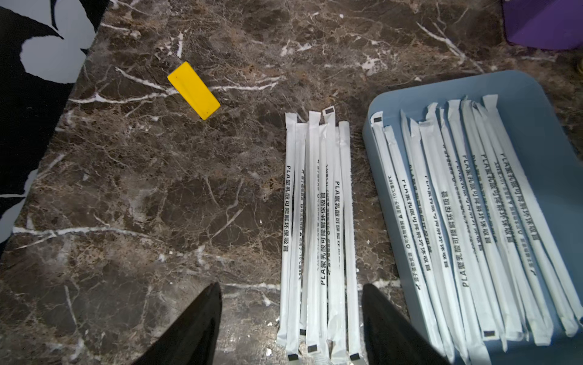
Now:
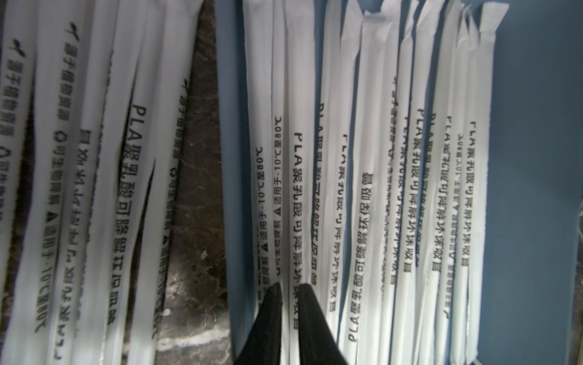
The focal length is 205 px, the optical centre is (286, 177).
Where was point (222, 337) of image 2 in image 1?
[385, 285]
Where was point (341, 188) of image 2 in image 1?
[431, 201]
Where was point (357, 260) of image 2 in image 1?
[453, 237]
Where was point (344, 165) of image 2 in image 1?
[429, 190]
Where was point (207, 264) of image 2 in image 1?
[370, 246]
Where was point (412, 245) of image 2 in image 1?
[486, 227]
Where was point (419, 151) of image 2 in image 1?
[471, 175]
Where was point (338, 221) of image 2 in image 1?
[435, 217]
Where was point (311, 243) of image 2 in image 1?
[422, 230]
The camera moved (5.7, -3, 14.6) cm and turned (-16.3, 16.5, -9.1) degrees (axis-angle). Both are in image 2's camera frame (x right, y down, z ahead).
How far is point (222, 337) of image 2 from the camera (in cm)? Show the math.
Same point in image 1: (385, 285)
Lens distortion: small, but non-square pixels can throw off triangulation
Depth ≈ 10.8 cm
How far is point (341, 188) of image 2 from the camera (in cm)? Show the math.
Same point in image 1: (431, 201)
Lens distortion: small
With the camera's turn undone = (431, 201) rotated by (16.3, -16.5, 9.1) degrees = (355, 158)
Shift in y = 158 − 188 = -30 px
Pixels from centre = 158 − 177 = -19 px
Depth = (focal length × move down − pixels from centre × move ahead) / shift = (205 × (-3) − (-19) × 14.6) / (-30) = (-615 − (-277.4)) / (-30) = -337.6 / (-30) = 11.3 cm
